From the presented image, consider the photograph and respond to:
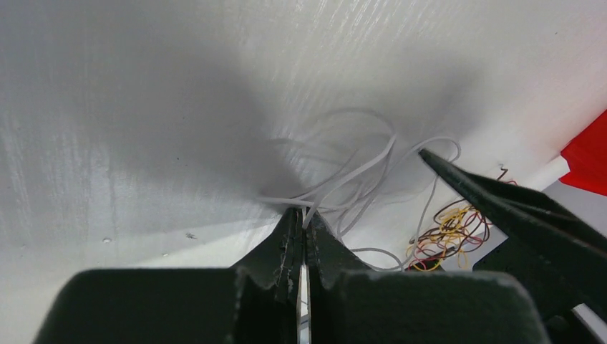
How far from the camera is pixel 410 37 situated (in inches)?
3.67

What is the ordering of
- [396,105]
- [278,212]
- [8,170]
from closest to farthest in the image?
[8,170], [396,105], [278,212]

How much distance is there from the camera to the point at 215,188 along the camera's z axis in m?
0.106

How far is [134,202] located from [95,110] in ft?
0.117

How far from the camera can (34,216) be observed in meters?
0.079

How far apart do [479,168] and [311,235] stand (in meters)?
0.211

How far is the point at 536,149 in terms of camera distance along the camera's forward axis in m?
0.308

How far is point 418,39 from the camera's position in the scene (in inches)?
3.78

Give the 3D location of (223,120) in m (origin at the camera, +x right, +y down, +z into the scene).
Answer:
(-0.023, -0.015, 0.084)

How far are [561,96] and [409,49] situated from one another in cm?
18.5

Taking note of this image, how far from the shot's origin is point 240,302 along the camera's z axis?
0.105ft

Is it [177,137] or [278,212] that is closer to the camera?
[177,137]

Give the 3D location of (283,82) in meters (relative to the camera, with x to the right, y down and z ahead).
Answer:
(-0.007, -0.025, 0.084)

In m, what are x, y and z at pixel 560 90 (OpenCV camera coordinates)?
(0.167, -0.056, 0.202)

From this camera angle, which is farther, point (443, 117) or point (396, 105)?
point (443, 117)

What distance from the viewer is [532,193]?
0.162 meters

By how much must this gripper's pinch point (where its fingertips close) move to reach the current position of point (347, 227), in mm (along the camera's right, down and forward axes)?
(27, 15, 52)

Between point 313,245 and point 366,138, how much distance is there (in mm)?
55

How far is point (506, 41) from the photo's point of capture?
0.121 metres

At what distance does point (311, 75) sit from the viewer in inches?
3.41

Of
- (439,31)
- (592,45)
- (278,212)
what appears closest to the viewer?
(439,31)

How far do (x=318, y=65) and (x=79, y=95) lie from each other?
0.056 metres

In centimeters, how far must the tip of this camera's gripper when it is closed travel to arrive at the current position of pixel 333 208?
2.2

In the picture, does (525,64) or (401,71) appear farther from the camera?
(525,64)

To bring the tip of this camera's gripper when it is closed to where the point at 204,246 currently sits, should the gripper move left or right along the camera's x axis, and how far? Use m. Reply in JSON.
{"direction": "left", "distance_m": 0.043}

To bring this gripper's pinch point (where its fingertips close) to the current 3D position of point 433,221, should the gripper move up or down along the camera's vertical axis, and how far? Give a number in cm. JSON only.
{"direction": "down", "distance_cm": 3.0}
